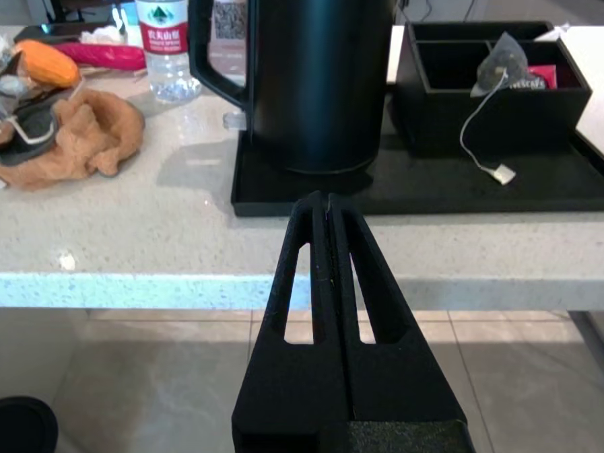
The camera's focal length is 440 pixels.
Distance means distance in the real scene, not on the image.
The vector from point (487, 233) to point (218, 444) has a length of 86 cm.
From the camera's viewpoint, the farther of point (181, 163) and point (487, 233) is point (181, 163).
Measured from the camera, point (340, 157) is 40 cm away.
